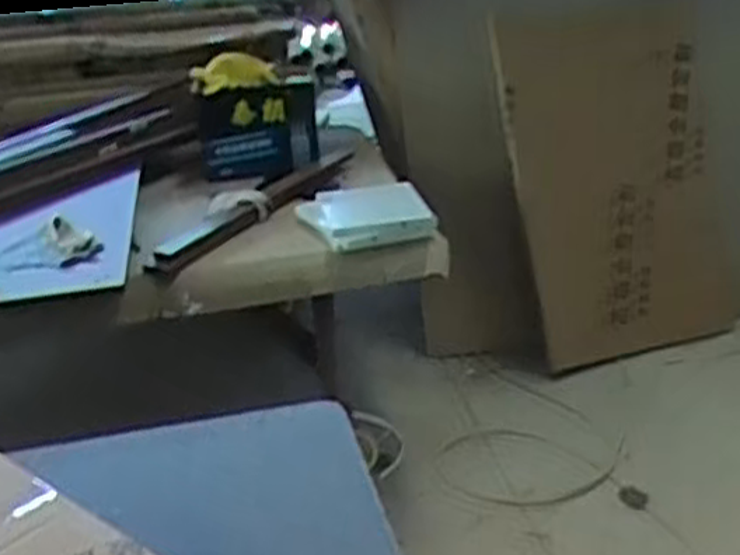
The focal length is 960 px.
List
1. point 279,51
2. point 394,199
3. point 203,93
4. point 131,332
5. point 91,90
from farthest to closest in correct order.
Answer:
1. point 279,51
2. point 91,90
3. point 203,93
4. point 394,199
5. point 131,332

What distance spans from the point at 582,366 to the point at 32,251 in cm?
146.2

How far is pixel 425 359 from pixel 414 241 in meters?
0.699

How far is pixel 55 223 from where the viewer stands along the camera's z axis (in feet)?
5.928

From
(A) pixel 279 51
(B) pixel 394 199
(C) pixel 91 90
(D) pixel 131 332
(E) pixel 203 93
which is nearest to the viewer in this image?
(D) pixel 131 332

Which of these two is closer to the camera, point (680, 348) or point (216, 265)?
point (216, 265)

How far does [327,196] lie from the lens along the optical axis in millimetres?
2057

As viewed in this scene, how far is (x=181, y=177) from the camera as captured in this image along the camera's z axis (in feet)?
7.344

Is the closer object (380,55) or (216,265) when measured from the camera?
(216,265)

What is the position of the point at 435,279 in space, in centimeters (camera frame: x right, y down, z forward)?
(13.6, 0.4, 199.5)

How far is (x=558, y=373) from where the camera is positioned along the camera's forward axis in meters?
2.552

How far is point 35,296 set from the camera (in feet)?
5.502

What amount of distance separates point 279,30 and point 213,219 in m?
0.758

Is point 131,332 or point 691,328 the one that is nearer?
point 131,332

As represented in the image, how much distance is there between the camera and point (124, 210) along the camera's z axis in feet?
6.553

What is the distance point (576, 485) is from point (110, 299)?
105.1 cm

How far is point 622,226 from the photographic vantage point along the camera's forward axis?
2684 millimetres

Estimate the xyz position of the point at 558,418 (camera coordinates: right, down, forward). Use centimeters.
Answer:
(46.2, 34.5, 234.1)

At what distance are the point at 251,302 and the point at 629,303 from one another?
1218mm

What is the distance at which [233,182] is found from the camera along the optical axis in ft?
7.411

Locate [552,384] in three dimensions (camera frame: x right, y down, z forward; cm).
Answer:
(48.1, 28.2, 251.5)

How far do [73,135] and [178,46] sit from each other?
35.8 centimetres

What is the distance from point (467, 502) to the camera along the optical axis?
6.661 ft
